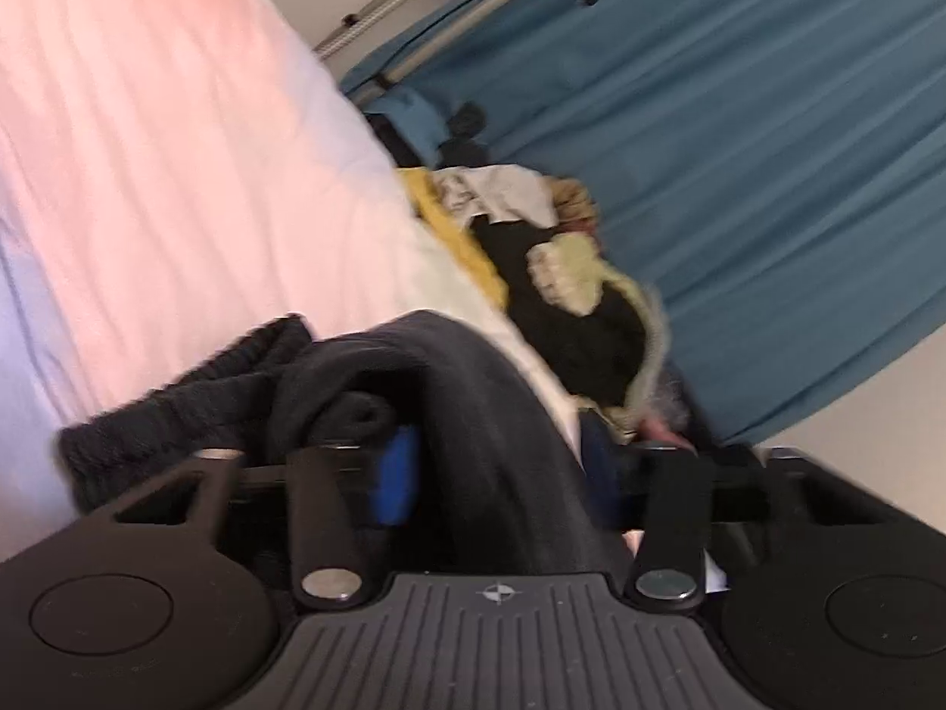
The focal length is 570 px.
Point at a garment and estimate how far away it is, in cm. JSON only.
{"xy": [431, 202], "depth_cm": 103.5}
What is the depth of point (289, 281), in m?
0.27
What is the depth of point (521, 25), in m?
1.27
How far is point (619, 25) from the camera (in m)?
1.28
